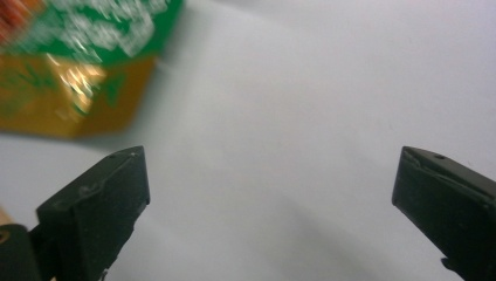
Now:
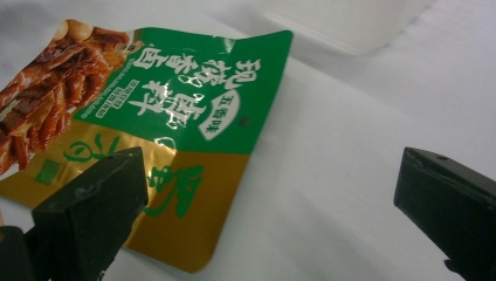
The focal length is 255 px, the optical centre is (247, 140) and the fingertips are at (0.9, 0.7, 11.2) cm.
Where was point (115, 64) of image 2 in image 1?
[36, 9]
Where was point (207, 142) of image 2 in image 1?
[130, 58]
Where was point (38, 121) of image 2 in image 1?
out of view
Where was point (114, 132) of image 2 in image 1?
[45, 62]
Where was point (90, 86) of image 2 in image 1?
[15, 29]
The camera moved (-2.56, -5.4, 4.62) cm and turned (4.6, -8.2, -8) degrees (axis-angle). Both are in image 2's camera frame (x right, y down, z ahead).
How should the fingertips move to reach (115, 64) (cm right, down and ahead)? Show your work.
Same point in image 1: (36, 9)
Lens distortion: small
With the camera's turn undone = (36, 9) rotated by (-4.6, 8.2, 8) degrees = (113, 23)
Parallax in y = 23 − 64 = -41 px
Pixels from centre = 23 − 140 = -117 px
Depth = (focal length × move down − pixels from centre × move ahead) ÷ parallax = (255 × (-5.4) − (-117) × 4.62) ÷ (-41) = (-1377 − (-540.54)) ÷ (-41) = -836.46 ÷ (-41) = 20.4 cm
Right of the camera = (x − centre x) × depth ÷ focal length = (115 − 247) × 20.4 ÷ 255 = -10.6 cm
Down from the camera = (y − centre y) × depth ÷ focal length = (64 − 140) × 20.4 ÷ 255 = -6.1 cm
Offset = (right, down, depth) − fingertips = (-10.6, -6.1, 20.4) − (0.9, 0.7, 11.2) = (-11.5, -6.8, 9.2) cm
Between the fingers? no
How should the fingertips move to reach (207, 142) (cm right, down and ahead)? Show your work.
Same point in image 1: (130, 58)
Lens distortion: small
With the camera's turn undone = (130, 58) rotated by (-4.6, 8.2, 8) degrees = (184, 72)
Parallax in y = 72 − 142 = -70 px
Pixels from centre = 72 − 140 = -68 px
Depth = (focal length × move down − pixels from centre × move ahead) ÷ parallax = (255 × (-5.4) − (-68) × 4.62) ÷ (-70) = (-1377 − (-314.16)) ÷ (-70) = -1062.84 ÷ (-70) = 15.2 cm
Right of the camera = (x − centre x) × depth ÷ focal length = (207 − 247) × 15.2 ÷ 255 = -2.4 cm
Down from the camera = (y − centre y) × depth ÷ focal length = (142 − 140) × 15.2 ÷ 255 = 0.1 cm
Offset = (right, down, depth) − fingertips = (-2.4, 0.1, 15.2) − (0.9, 0.7, 11.2) = (-3.3, -0.6, 4.0) cm
Between the fingers? no
